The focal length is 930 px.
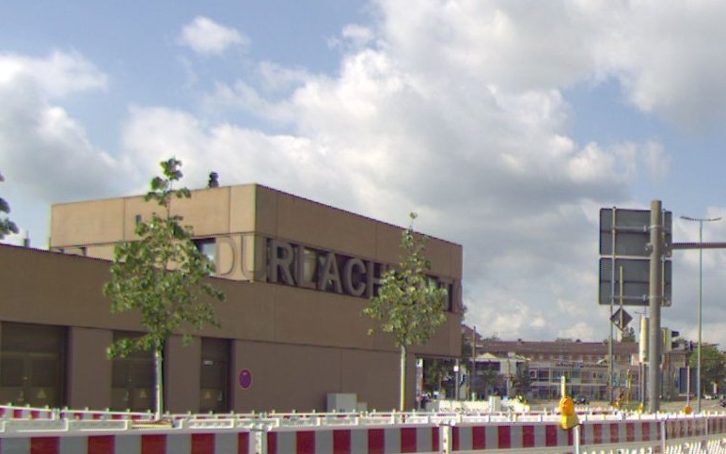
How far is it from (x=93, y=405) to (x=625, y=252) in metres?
12.7

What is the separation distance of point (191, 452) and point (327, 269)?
2483 centimetres

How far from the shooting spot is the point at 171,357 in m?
27.0

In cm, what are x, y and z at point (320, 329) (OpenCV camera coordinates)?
(-140, 336, 3226)

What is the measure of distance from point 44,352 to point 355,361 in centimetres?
1204

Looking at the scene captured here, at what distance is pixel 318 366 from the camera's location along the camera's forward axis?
106ft

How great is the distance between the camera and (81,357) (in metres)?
24.7

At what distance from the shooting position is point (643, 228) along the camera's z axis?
74.8 ft

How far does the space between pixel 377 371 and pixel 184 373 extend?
9.35m

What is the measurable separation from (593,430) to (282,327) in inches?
798

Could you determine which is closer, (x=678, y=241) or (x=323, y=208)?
(x=678, y=241)

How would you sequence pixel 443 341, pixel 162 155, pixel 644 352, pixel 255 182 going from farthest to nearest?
pixel 443 341, pixel 255 182, pixel 644 352, pixel 162 155

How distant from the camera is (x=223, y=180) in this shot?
30.7m

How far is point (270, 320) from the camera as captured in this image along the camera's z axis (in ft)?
99.3

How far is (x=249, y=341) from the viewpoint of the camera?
96.8 ft

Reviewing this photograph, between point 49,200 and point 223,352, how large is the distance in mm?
9956

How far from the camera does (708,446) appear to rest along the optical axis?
14334mm

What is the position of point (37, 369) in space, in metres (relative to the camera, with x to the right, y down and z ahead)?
(-7.71, 3.40, 24.17)

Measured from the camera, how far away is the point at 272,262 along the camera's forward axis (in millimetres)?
30714

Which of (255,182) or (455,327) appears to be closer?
(255,182)

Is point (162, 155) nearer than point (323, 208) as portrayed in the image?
Yes

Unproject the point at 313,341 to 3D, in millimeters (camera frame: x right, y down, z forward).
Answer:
(-1608, 3729, 32031)

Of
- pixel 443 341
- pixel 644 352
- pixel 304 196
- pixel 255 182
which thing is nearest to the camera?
pixel 644 352
